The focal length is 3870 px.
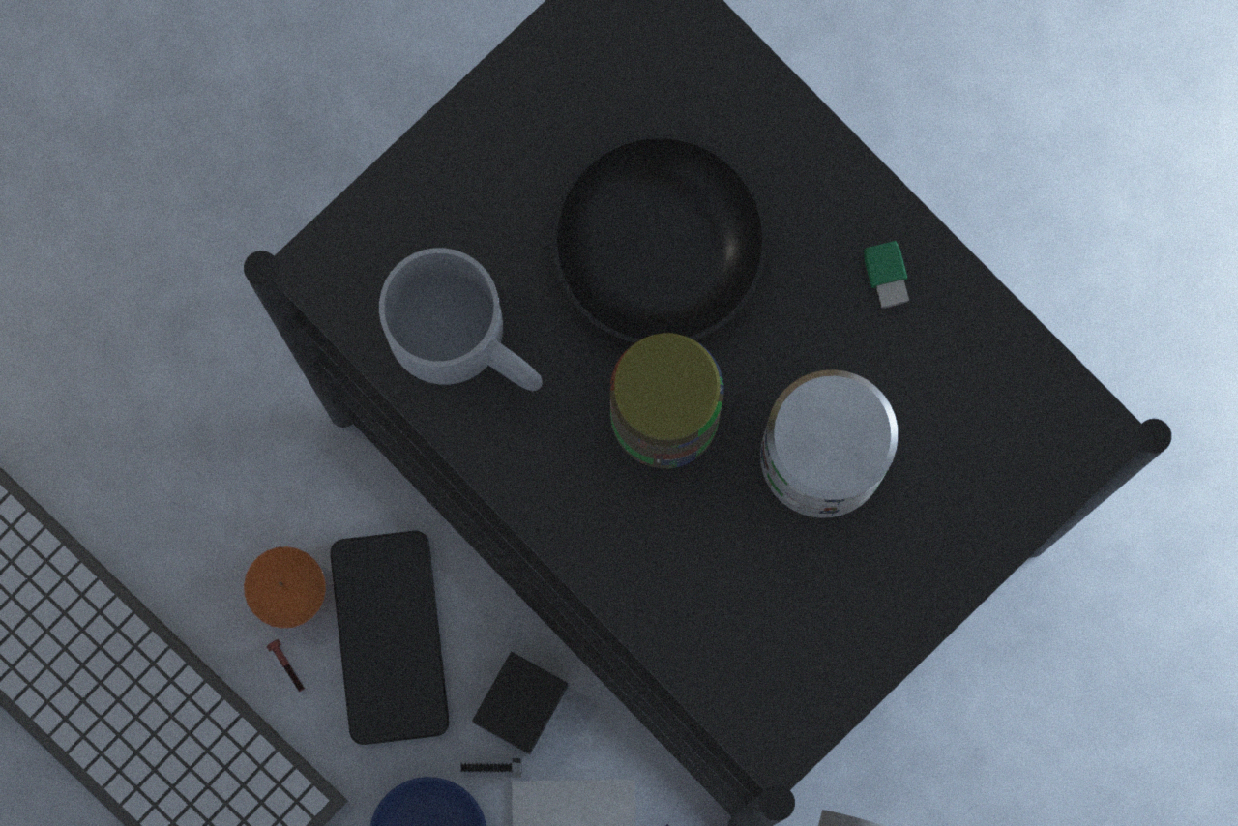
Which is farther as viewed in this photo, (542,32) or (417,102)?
(417,102)

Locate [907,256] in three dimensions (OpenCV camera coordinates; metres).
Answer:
(0.172, -0.093, 2.306)

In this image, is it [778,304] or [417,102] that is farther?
[417,102]

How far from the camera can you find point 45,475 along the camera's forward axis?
2.983m

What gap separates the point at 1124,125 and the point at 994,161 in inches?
4.14

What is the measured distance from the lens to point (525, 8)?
3029mm

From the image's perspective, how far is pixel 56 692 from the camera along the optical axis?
2.948m

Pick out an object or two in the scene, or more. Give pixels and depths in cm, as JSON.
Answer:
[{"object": "mug", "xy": [448, 320], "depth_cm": 229.8}, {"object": "can", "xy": [828, 443], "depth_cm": 218.1}]

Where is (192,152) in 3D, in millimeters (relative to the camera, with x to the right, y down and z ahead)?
(-332, -203, 3015)

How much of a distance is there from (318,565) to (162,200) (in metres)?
0.315

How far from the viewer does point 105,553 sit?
2.975m

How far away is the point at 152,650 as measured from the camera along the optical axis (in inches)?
116.09

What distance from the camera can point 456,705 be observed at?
296.0 cm

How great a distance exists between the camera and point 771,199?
90.98 inches

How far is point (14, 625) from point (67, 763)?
0.113m

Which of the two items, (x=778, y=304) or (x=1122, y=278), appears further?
(x=1122, y=278)

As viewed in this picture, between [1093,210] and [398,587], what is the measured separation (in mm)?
612

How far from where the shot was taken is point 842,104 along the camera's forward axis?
301.9 cm
